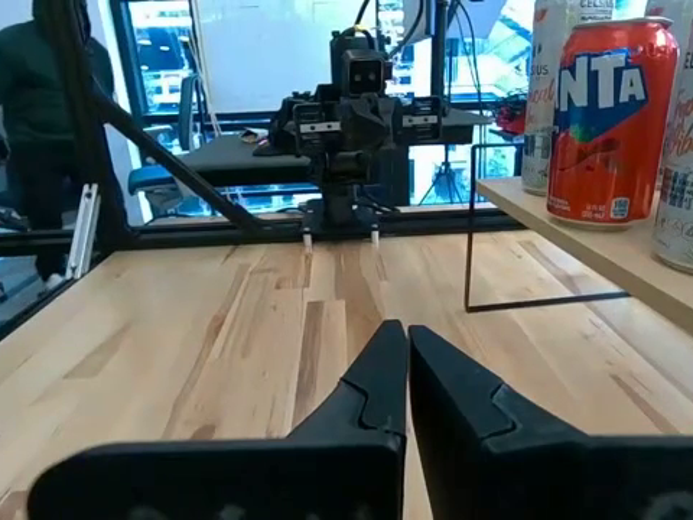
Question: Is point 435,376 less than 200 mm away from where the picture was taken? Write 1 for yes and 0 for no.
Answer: 1

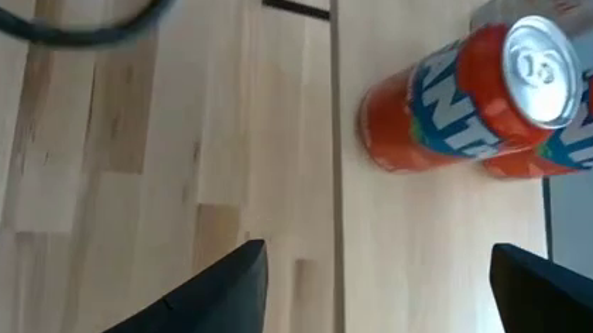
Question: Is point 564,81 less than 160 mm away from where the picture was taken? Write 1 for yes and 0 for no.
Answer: 0

